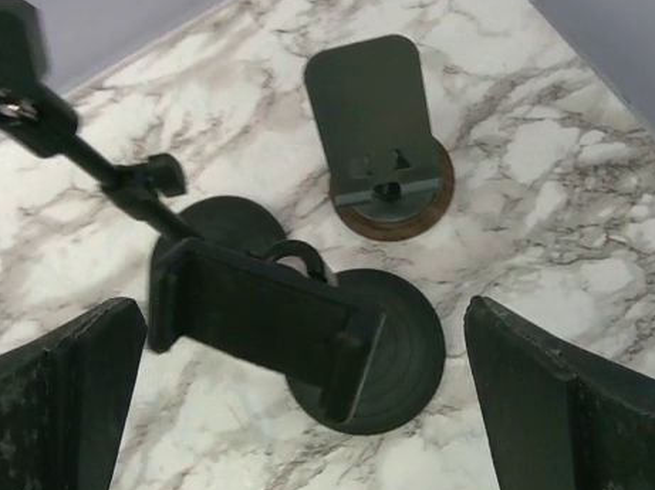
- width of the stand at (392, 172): 7 cm
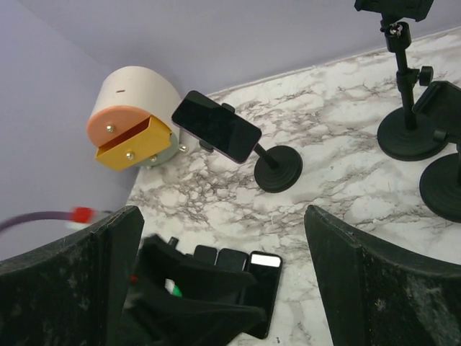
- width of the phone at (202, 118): 7 cm
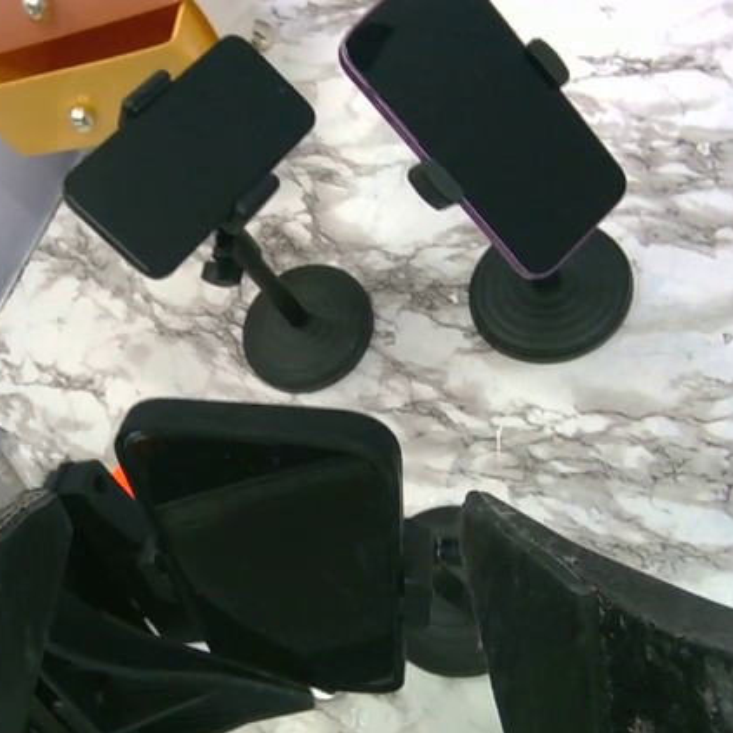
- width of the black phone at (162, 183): 7 cm
